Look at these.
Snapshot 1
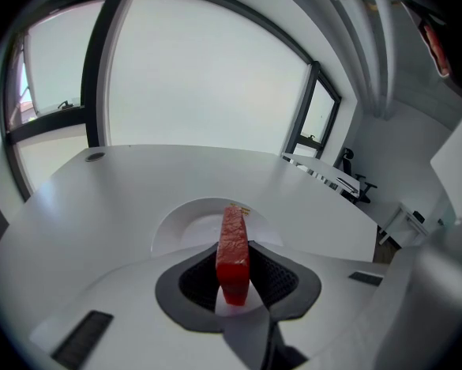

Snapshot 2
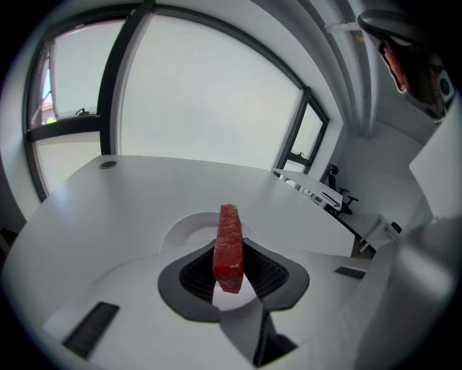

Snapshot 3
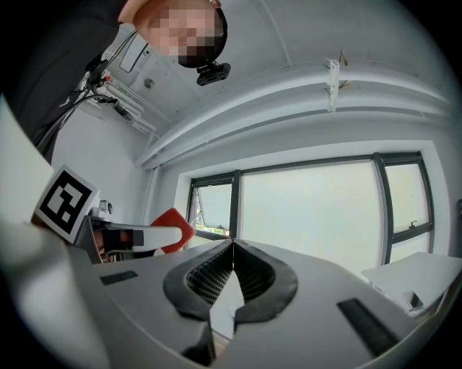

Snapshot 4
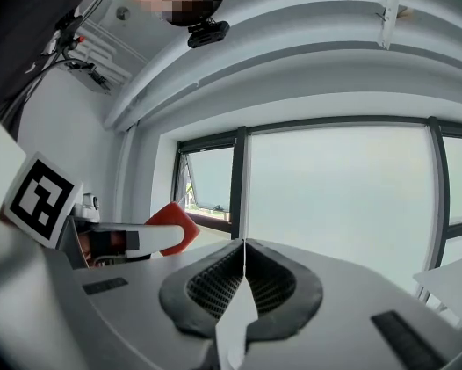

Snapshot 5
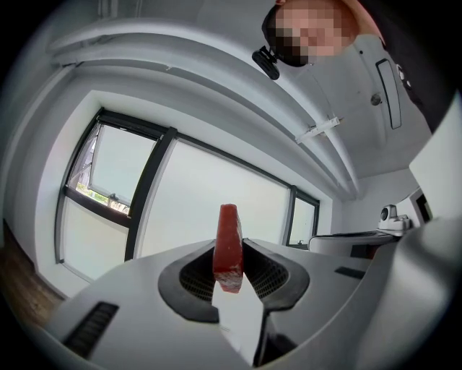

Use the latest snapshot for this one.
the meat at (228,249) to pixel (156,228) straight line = 991 mm.
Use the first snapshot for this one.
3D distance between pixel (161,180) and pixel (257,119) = 927 mm.
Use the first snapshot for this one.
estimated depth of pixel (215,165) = 370 mm.
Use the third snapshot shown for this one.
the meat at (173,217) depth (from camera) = 157 mm.
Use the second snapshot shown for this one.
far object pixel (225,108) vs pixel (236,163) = Pixel (236,163).
